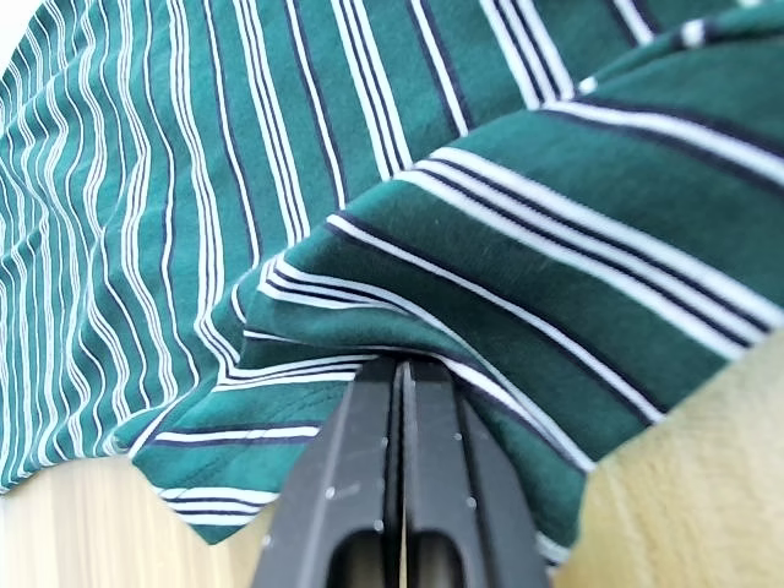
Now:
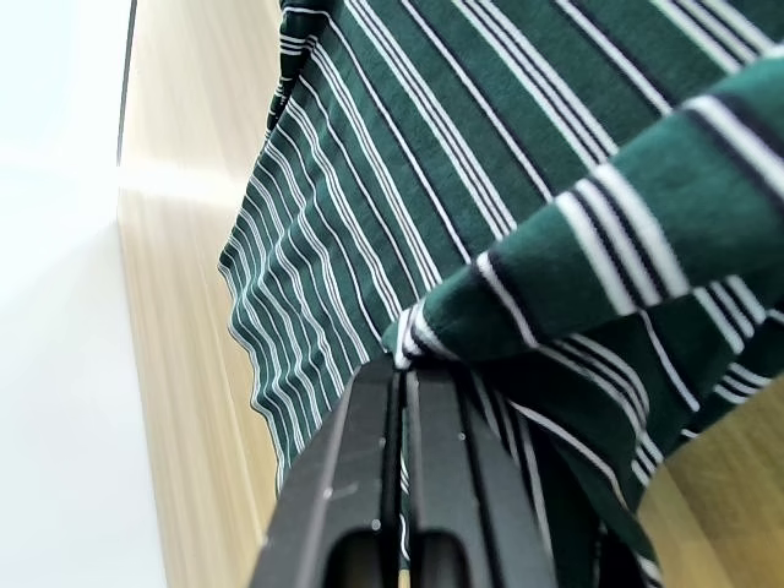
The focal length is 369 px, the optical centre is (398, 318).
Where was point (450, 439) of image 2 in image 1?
on the gripper
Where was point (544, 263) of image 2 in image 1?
moved
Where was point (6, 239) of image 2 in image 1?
out of view
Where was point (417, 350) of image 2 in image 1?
moved
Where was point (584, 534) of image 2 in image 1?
moved
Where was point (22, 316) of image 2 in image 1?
out of view
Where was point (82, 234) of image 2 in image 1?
out of view
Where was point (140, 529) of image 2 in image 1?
out of view
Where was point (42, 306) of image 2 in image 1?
out of view
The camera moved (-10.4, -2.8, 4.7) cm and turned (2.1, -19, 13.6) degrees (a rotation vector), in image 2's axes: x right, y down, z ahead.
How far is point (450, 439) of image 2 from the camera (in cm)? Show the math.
Same point in image 1: it moves with the camera, so can't triangulate
Estimated depth ≈ 5.8 cm
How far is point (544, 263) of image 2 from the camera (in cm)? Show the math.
Same point in image 1: it moved, so can't triangulate
Estimated depth ≈ 6.5 cm
